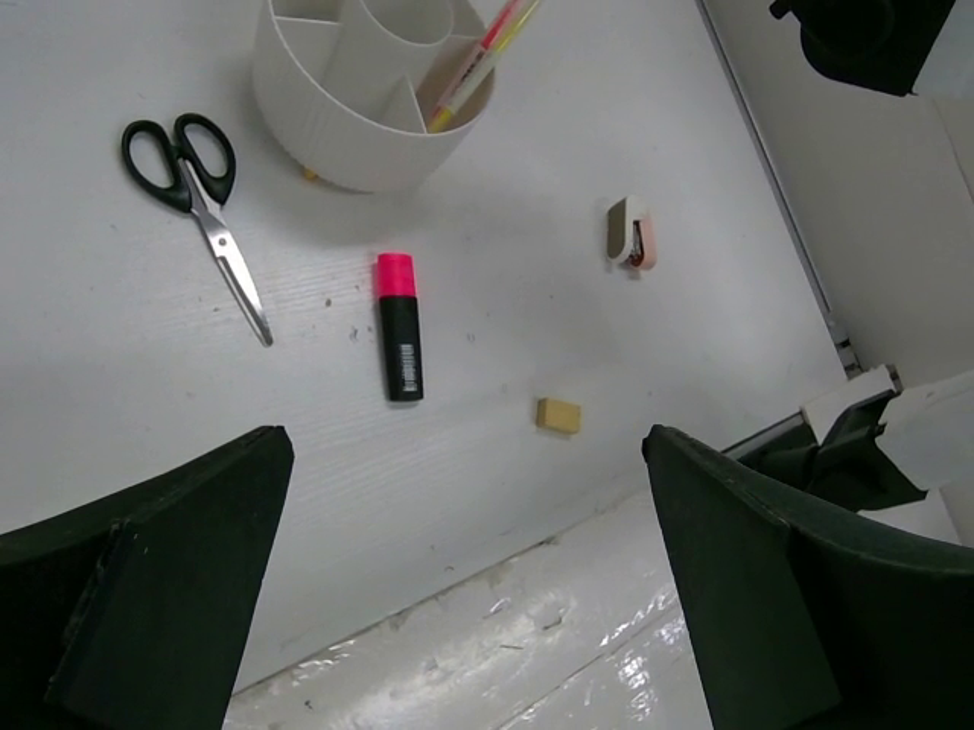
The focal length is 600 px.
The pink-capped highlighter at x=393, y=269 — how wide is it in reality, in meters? That'd be about 0.027 m.
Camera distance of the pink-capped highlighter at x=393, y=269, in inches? Approximately 16.4 in.
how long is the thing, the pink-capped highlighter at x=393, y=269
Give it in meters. It's about 0.105 m long.
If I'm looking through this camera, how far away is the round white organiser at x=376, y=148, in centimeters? 36.1 cm or so.
